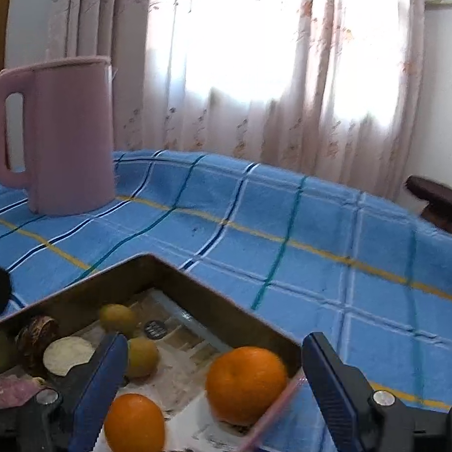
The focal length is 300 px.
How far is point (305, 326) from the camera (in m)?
0.24
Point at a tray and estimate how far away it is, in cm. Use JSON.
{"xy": [77, 314], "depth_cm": 19.9}
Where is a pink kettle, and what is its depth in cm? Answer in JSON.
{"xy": [66, 176], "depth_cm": 35.4}
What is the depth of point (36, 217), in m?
0.36
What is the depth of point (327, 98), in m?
1.29
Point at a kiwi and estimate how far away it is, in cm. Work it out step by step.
Pixel: (115, 316)
Opposite edges: (99, 314), (137, 324)
Size in the image = √((137 − 99)² + (324 − 314)²) = 39 px
Real size ≈ 2.7 cm
Distance = focal length × real size ÷ size in the image = 300 × 2.7 ÷ 39 = 20.8 cm
